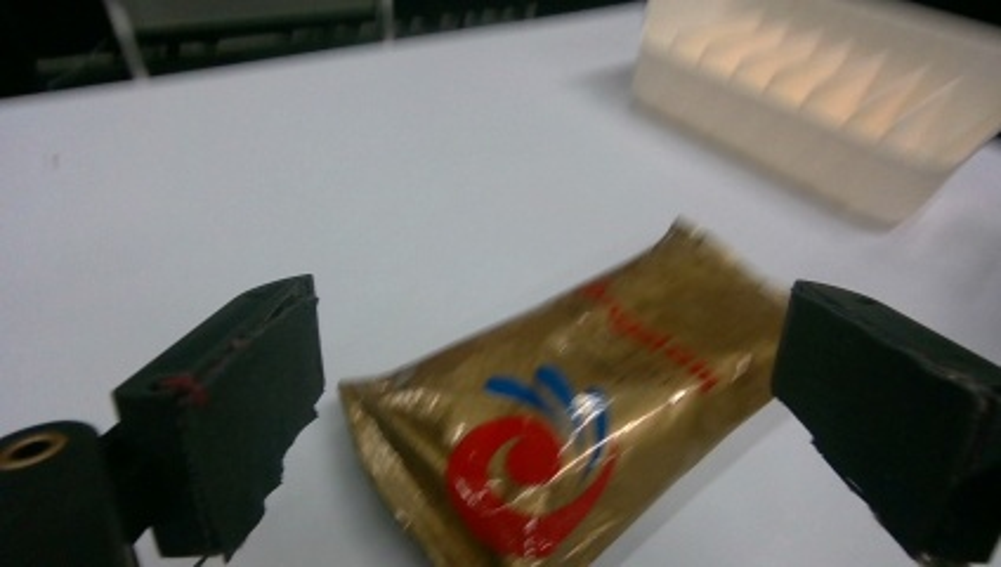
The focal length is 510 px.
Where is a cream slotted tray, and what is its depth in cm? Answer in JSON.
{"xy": [839, 88], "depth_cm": 32.2}
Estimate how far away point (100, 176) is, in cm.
26.5
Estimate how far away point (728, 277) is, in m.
0.22
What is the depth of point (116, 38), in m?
1.35
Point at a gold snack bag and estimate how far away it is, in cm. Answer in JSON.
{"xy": [530, 433], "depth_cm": 15.5}
